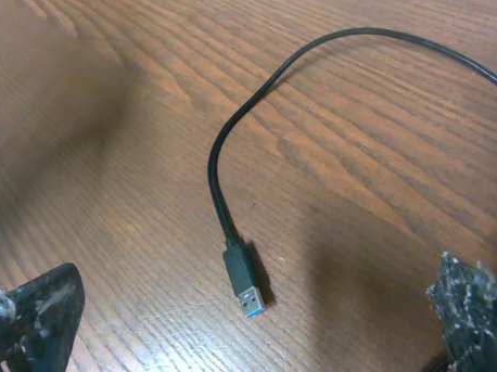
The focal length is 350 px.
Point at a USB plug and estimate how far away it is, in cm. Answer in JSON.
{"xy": [237, 254], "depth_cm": 19.9}
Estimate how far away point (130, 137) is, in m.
0.267
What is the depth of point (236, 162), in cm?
23.6
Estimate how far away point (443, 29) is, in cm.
24.4
